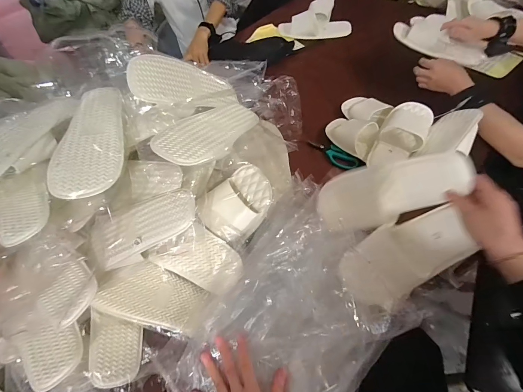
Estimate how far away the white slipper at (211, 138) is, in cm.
51.4
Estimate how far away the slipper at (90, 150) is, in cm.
47.7
